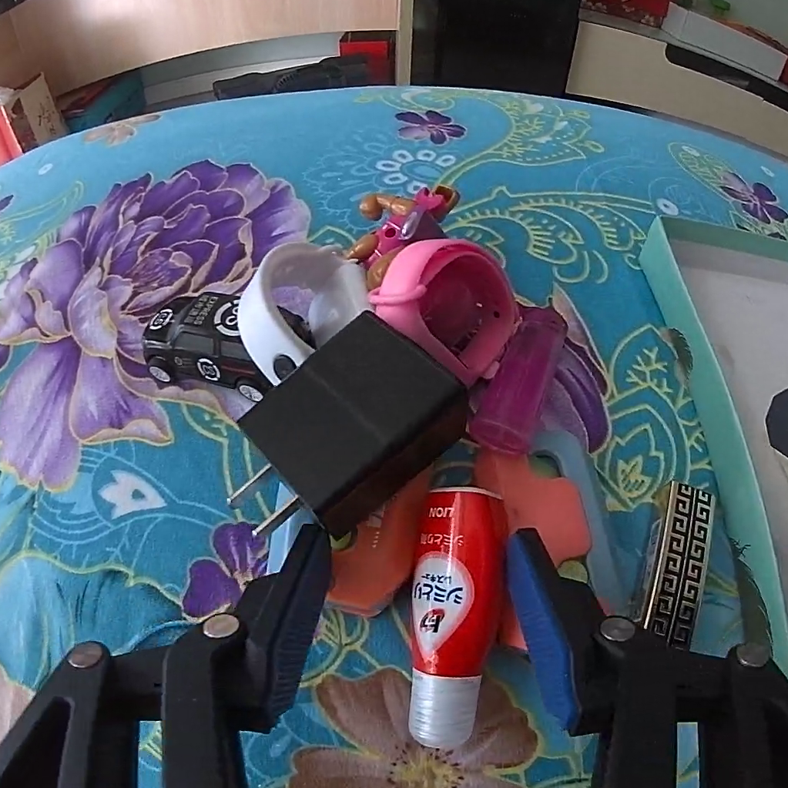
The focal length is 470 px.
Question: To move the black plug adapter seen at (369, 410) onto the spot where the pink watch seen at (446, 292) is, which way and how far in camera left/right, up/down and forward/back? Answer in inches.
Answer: 0.9 inches to the right, 1.7 inches up, 1.8 inches forward

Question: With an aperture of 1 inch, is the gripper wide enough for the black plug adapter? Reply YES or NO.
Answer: NO

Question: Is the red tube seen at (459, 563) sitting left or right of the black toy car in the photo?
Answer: right

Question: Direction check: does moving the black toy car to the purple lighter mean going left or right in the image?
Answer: right

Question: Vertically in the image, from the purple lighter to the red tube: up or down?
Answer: down

